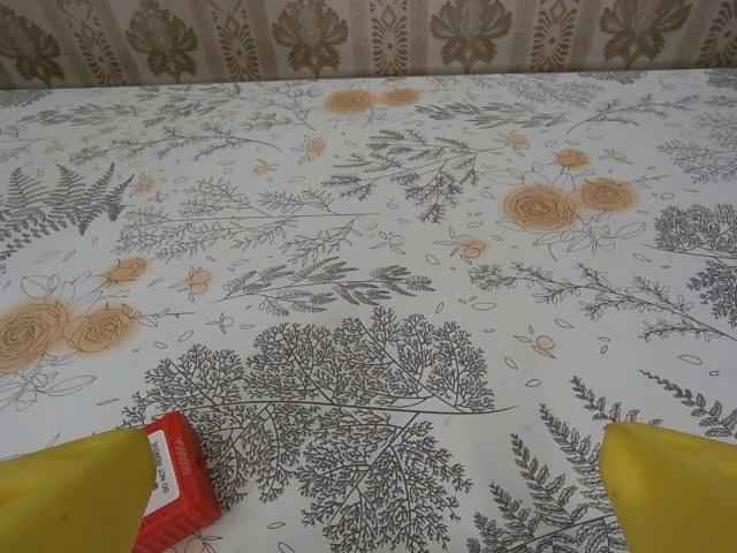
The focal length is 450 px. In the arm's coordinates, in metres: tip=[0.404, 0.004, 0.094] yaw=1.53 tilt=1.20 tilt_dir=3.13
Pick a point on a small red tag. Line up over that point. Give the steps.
Small red tag: pixel (192, 509)
Spot straight below the gripper: (393, 545)
Error right in the image ≈ -0.063 m
Error up in the image ≈ 0.007 m
Image right, in the arm's axes = (cos(yaw), sin(yaw)) = (cos(1.53), sin(1.53)) = (0.041, 0.999)
Image up, in the arm's axes = (-sin(yaw), cos(yaw)) = (-0.999, 0.041)
Move = error right * image right + error up * image up = -0.063 * (0.041, 0.999) + 0.007 * (-0.999, 0.041) = (-0.010, -0.063) m
Target = tip + move = (0.404, 0.004) + (-0.010, -0.063) = (0.394, -0.059) m
Length of the move = sqrt((-0.010)^2 + (-0.063)^2) = 0.064 m
Lined up before the move (within 0.02 m)? 0.064 >= 0.02, so no
